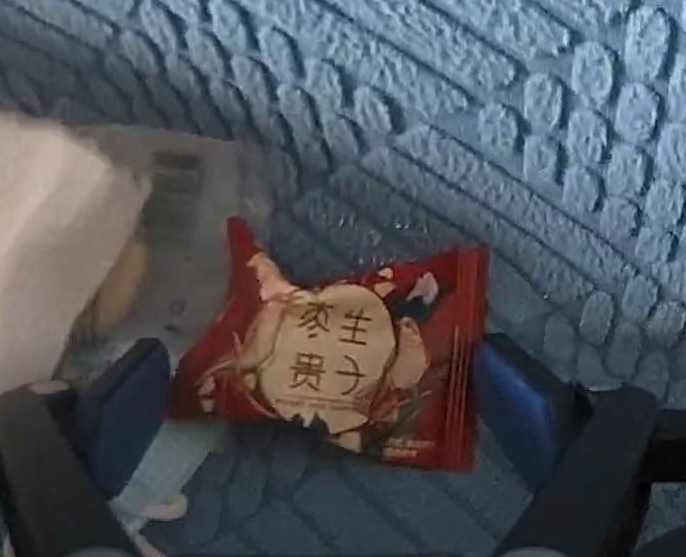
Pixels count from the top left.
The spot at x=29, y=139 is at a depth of 16 cm.
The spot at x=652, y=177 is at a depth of 14 cm.
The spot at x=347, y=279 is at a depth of 16 cm.
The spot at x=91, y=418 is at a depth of 10 cm.
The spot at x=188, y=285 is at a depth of 18 cm.
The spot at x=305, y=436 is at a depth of 17 cm.
